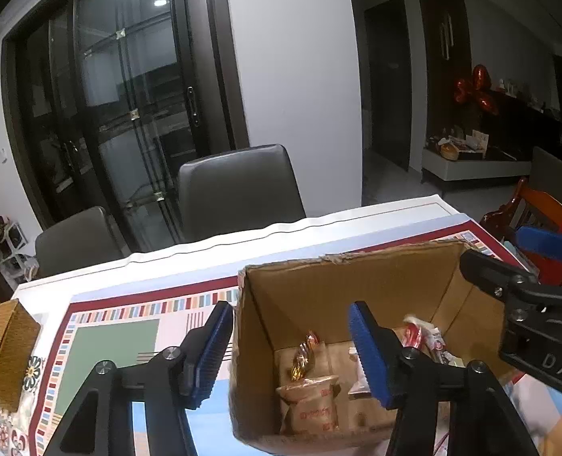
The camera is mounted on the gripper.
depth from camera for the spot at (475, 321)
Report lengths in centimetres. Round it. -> 18 cm
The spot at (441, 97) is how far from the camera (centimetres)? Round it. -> 176 cm
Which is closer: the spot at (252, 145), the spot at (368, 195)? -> The spot at (252, 145)
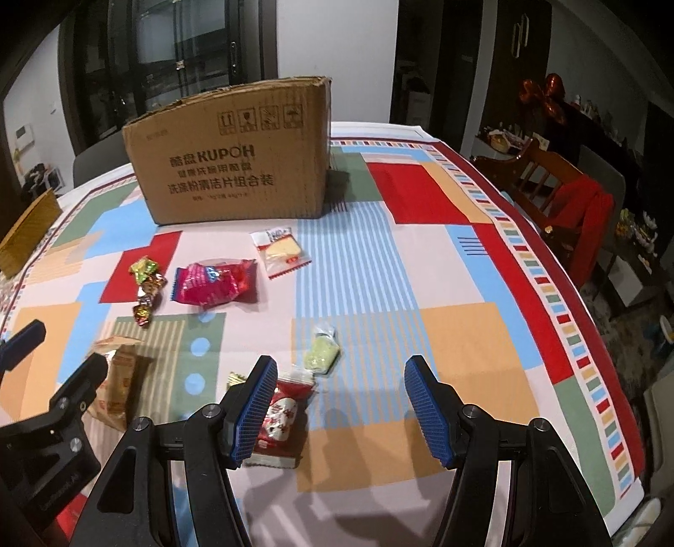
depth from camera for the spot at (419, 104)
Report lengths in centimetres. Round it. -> 263 cm
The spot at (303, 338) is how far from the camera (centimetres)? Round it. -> 19 cm
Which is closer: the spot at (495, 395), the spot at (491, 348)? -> The spot at (495, 395)
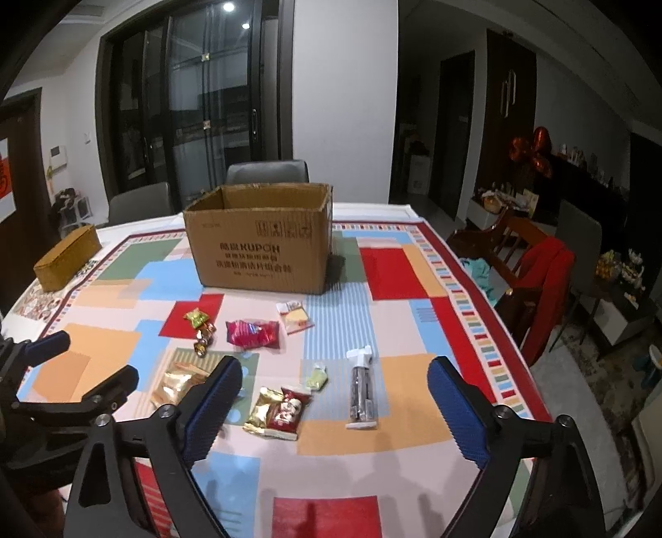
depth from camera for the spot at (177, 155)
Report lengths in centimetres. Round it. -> 137 cm
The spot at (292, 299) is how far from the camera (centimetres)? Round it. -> 41 cm
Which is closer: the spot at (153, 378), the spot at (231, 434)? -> The spot at (231, 434)
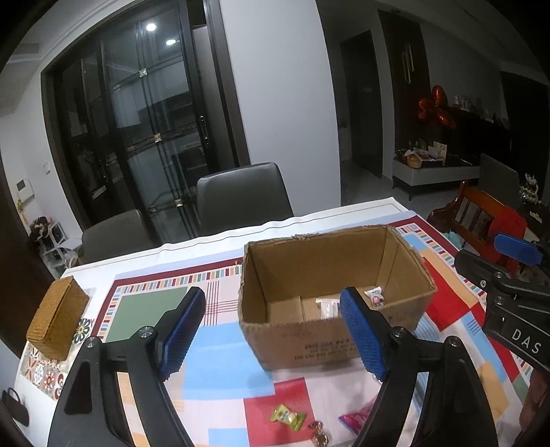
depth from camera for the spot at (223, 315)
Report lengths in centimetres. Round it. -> 39 cm
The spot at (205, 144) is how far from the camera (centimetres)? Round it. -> 124 cm
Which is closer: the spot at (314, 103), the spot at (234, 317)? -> The spot at (234, 317)
